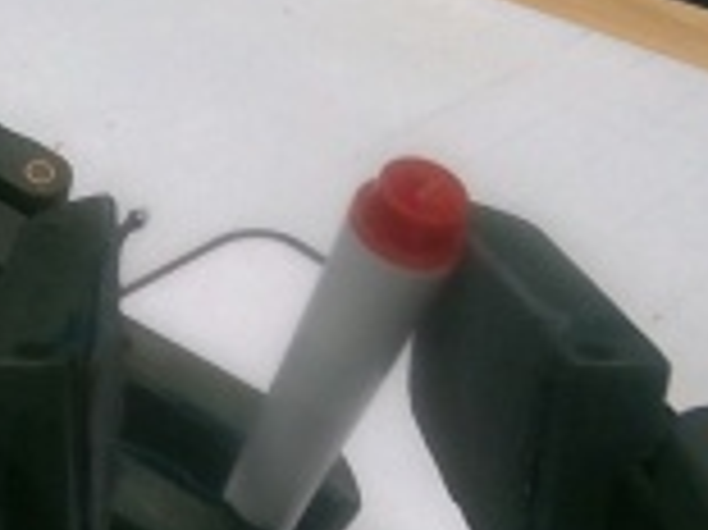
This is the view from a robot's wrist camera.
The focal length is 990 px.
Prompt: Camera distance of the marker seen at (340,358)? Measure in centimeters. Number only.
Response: 9.5

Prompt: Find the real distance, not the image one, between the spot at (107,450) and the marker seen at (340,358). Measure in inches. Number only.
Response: 0.9

